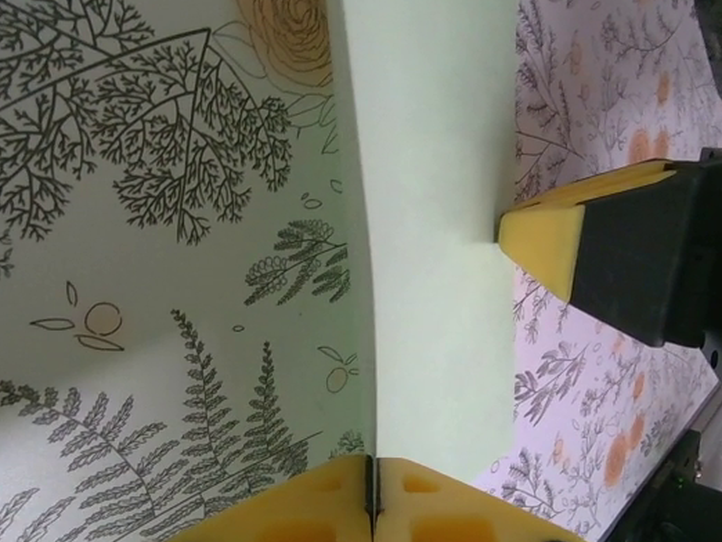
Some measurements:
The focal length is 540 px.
Tell me the distance from the viewpoint to the point at [141, 163]. Report lengths in meters. Leave out the unit. Answer: 0.115
Next, the distance between the point at [479, 437] and the point at [234, 3]. Report lengths in meters. Leave out the unit. Answer: 0.188
How far is it from the point at [17, 292] over to the point at [552, 51], in meters? Leave out the unit. Answer: 0.222
So how far away from us is the point at [234, 3] in this picture, in meters? Leave out the unit. Answer: 0.126
In this picture, how far from the camera is the point at [479, 437], in meters? Leave out the unit. Answer: 0.230
Estimate the distance that separates the point at [434, 103] and the point at [141, 163]. Report lengths in meters. Leave out the unit. Answer: 0.102
Give the range difference of the point at [552, 51] relative to the point at [433, 515]. Report lengths in meters. Leave out the unit. Answer: 0.165
Tell me if the point at [434, 103] is farther away than the point at [17, 292]. Yes or no? Answer: yes
